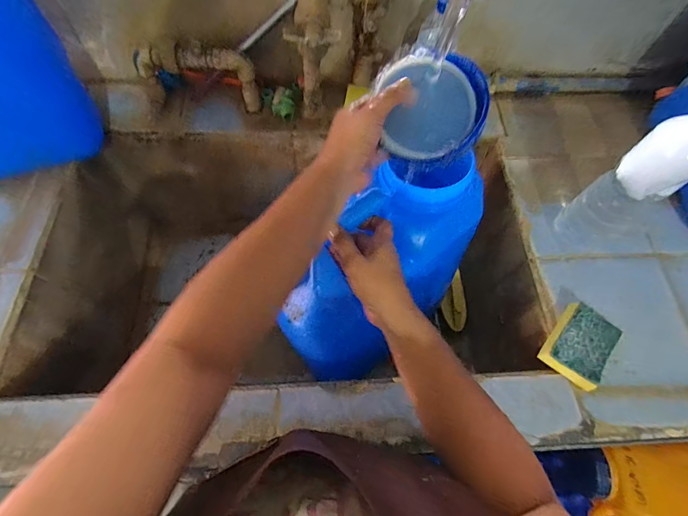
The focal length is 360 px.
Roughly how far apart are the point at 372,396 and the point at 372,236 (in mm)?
212

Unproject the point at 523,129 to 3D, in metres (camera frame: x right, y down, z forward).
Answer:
(0.349, -0.250, 0.692)

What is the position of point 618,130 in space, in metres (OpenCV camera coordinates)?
(0.514, -0.238, 0.668)

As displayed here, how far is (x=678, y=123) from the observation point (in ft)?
1.282

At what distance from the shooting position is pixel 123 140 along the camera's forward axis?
64.2 cm

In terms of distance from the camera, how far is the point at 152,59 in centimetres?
57.2

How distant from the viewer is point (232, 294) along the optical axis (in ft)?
0.962

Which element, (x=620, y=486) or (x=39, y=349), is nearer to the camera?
(x=39, y=349)

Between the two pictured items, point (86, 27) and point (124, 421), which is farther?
point (86, 27)

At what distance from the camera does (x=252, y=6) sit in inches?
22.14

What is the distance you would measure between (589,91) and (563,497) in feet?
2.843

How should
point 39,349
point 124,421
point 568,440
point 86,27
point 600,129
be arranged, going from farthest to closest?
point 600,129 > point 86,27 > point 39,349 > point 568,440 > point 124,421

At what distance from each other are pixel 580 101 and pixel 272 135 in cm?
61.8

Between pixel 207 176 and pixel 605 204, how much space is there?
2.276ft

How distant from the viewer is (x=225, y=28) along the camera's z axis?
598 millimetres

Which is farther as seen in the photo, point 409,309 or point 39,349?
point 39,349

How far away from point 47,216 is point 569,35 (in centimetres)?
93.6

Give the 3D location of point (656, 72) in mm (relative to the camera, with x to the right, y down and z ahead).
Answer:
(590, -349, 672)

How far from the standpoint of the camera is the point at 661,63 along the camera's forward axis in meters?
0.662

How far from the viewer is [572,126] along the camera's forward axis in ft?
2.288

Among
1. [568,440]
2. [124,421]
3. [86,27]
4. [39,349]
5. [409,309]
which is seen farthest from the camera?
[86,27]

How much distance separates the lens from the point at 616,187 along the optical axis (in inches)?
18.20

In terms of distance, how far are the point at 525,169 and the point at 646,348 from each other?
33.2 centimetres
